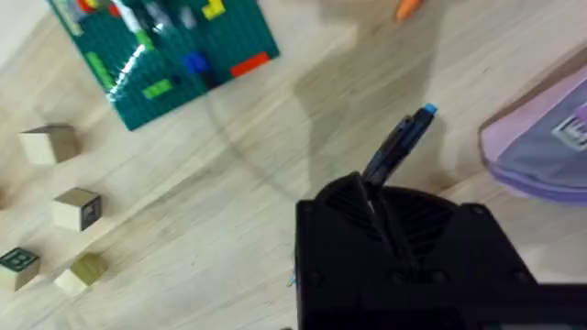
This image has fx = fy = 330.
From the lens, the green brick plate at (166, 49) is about 279 millimeters away.
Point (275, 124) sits 295 millimeters from the camera.
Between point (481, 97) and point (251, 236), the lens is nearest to point (481, 97).
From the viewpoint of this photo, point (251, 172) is 315 millimeters away.
